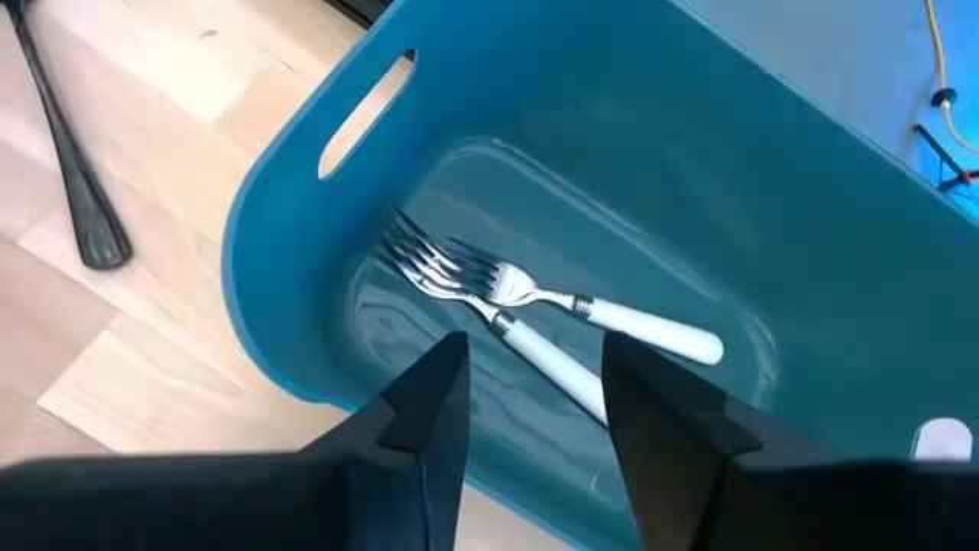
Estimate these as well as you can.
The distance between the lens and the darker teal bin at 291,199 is 6.3 inches.
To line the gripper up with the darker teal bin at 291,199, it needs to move 2.9 inches left.
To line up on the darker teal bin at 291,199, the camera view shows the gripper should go up.
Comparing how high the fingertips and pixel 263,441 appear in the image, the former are higher.
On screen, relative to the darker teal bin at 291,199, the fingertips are lower.
